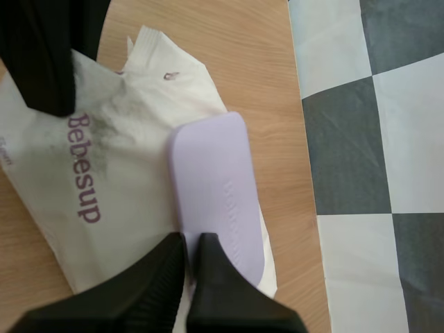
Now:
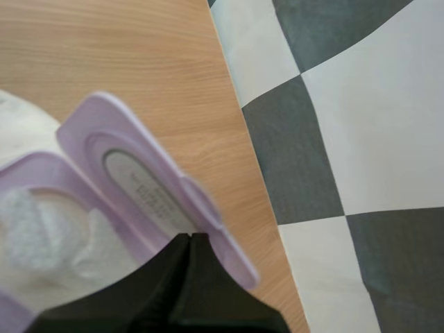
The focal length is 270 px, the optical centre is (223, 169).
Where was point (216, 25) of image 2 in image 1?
[290, 17]
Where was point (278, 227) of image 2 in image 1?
[317, 217]
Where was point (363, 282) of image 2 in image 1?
[399, 278]
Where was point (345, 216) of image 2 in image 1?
[392, 214]
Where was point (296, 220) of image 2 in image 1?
[338, 213]
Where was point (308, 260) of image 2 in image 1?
[342, 252]
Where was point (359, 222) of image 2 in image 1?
[406, 221]
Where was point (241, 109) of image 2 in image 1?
[302, 100]
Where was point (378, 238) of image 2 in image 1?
[424, 238]
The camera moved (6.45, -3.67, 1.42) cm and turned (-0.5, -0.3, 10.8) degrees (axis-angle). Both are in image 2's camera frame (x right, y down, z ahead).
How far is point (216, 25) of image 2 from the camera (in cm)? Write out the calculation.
In image 1: (290, 17)
Lens distortion: small
Without the rotation = (290, 17) rotated by (0.5, 0.3, -10.8) degrees = (262, 4)
Parallax in x = 262 − 216 = 46 px
Pixels from centre = 262 − 223 = 39 px
Depth = (focal length × move right − pixels from centre × move ahead) / parallax = (270 × 6.45 − 39 × 1.42) / 46 = (1741.5 − 55.38) / 46 = 1686.12 / 46 = 36.7 cm
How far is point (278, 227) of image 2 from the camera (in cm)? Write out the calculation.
In image 1: (317, 217)
Lens distortion: small
Without the rotation = (317, 217) rotated by (0.5, 0.3, -10.8) degrees = (326, 196)
Parallax in x = 326 − 278 = 48 px
Pixels from centre = 326 − 223 = 103 px
Depth = (focal length × move right − pixels from centre × move ahead) / parallax = (270 × 6.45 − 103 × 1.42) / 48 = (1741.5 − 146.26) / 48 = 1595.24 / 48 = 33.2 cm
